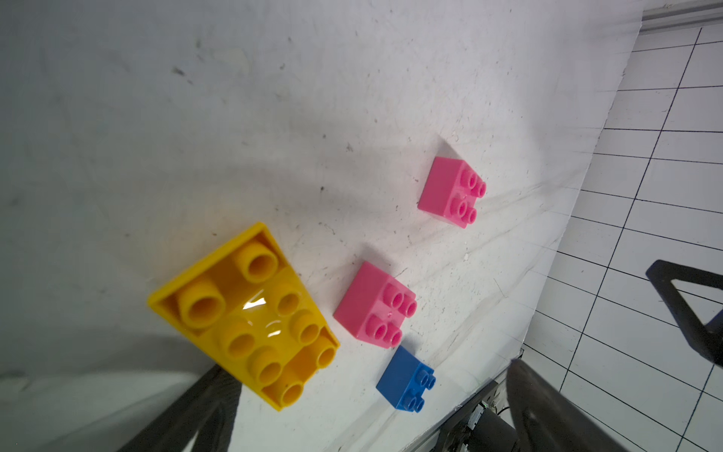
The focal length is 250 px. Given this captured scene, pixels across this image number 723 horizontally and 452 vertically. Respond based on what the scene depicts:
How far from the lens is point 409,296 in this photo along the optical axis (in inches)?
5.45

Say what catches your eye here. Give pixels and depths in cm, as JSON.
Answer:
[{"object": "long yellow brick", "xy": [246, 317], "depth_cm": 7.3}]

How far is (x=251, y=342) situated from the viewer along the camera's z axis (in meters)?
0.072

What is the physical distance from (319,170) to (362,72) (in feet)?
0.127

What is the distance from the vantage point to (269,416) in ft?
0.385

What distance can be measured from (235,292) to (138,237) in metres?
0.028

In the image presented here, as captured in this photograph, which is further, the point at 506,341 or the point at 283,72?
the point at 506,341

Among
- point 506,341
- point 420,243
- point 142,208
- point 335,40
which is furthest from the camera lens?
point 506,341

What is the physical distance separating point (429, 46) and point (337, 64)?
5.3cm

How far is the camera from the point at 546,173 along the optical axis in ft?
1.095

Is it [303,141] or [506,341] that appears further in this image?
[506,341]

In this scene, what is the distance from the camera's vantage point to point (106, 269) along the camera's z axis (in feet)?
0.210

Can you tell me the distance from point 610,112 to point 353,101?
2.407 feet

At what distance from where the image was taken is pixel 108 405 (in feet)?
0.239

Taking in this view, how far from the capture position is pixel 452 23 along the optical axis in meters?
0.124

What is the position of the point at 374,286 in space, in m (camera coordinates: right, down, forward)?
(0.000, 0.027, 0.123)

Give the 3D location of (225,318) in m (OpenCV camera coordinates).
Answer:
(-0.040, 0.023, 0.068)

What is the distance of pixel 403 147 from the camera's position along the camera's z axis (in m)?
0.126
